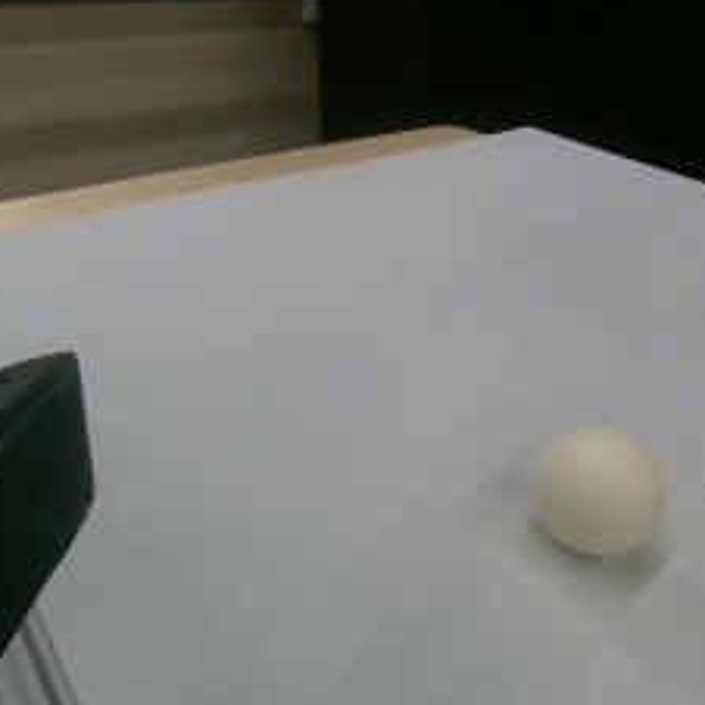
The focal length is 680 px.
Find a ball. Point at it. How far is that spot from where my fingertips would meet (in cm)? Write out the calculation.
Where the fingertips would meet: pixel (398, 379), depth ≈ 11.4 cm
Ball: pixel (597, 491), depth ≈ 20.1 cm
Ahead = object depth - fingertip depth = 20.1 - 11.4 = 8.7 cm
Right of the fingertips ≈ 6.7 cm
Down from the fingertips ≈ 3.9 cm
Straight-line distance = √(ahead² + right² + down²) = √(8.7² + 6.7² + 3.9²) = 11.7 cm
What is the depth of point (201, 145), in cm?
171.0
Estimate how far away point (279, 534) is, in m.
0.220
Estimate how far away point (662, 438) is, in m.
0.274
